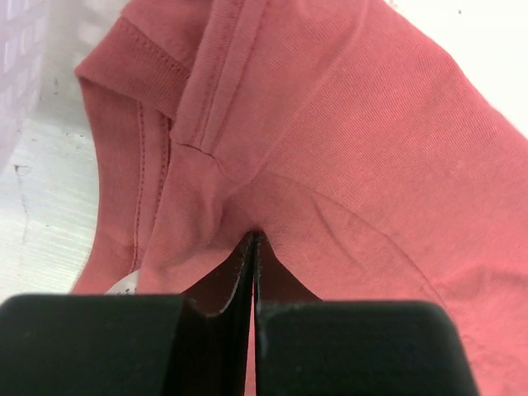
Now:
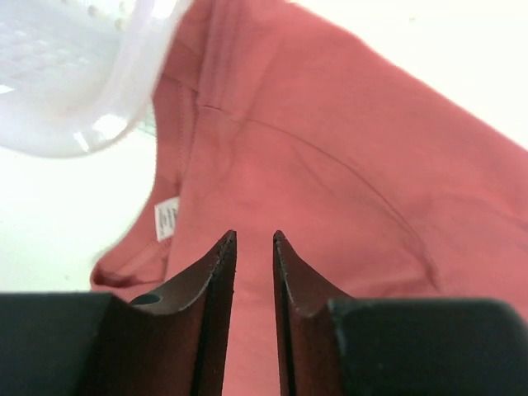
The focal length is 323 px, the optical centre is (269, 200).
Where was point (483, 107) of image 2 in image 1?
out of view
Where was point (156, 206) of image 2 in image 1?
hidden
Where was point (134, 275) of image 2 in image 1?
hidden
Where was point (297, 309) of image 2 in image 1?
on the gripper
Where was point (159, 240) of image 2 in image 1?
hidden
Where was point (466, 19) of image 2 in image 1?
out of view
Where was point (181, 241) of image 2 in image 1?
hidden
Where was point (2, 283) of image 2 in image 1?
out of view
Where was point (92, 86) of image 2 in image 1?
out of view
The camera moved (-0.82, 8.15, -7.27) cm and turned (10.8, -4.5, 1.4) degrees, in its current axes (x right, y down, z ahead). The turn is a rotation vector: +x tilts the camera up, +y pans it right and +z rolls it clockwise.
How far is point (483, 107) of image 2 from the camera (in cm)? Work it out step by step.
Same point in image 1: out of view, so can't triangulate
Depth by eye ≈ 21.0 cm
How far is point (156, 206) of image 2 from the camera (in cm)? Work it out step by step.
Same point in image 1: hidden, so can't triangulate
Depth by eye ≈ 23.1 cm
